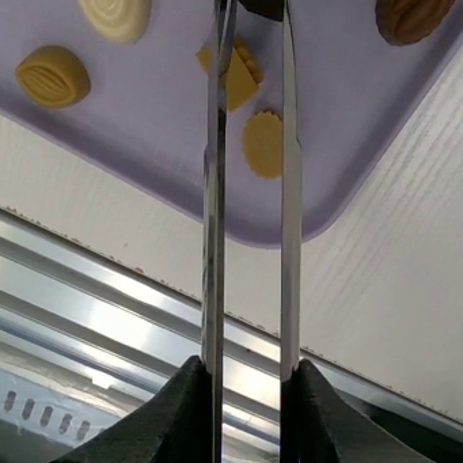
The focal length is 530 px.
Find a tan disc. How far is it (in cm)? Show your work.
Pixel: (262, 143)
Edge pixels: (262, 110), (262, 177)
Size in the image = 177 - 110 = 67 px
Actual size ≈ 2.5 cm
Depth = focal length * actual size / size in the image = 530 * 2.5 / 67 = 19.8 cm
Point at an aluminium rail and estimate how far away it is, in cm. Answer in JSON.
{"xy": [27, 241], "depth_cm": 25.2}
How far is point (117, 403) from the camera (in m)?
0.301
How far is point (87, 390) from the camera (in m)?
0.297
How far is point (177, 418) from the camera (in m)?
0.098
